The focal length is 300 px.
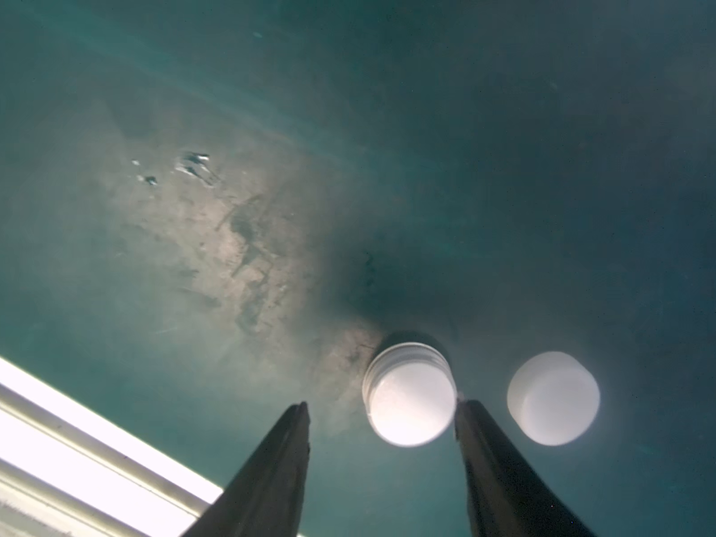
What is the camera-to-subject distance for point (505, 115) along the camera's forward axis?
11.2 centimetres

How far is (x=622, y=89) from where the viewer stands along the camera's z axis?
114 mm

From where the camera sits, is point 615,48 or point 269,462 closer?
point 269,462

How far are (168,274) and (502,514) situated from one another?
130mm

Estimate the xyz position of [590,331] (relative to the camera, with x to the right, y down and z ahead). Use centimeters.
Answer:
(11.1, 2.8, 13.8)

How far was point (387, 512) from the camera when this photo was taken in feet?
0.520

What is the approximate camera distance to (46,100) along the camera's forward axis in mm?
107

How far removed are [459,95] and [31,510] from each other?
0.792 feet

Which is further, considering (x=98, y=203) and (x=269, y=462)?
(x=98, y=203)

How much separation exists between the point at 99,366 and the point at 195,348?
38mm

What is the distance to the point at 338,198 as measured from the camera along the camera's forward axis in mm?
118

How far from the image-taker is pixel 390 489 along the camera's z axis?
0.155 m

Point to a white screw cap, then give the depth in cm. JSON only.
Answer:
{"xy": [411, 394], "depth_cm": 12.4}

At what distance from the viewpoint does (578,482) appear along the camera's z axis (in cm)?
16.1

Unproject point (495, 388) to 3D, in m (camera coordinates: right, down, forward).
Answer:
(0.066, 0.053, 0.143)

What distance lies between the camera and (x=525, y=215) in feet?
0.402

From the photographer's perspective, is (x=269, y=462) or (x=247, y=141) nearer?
(x=269, y=462)
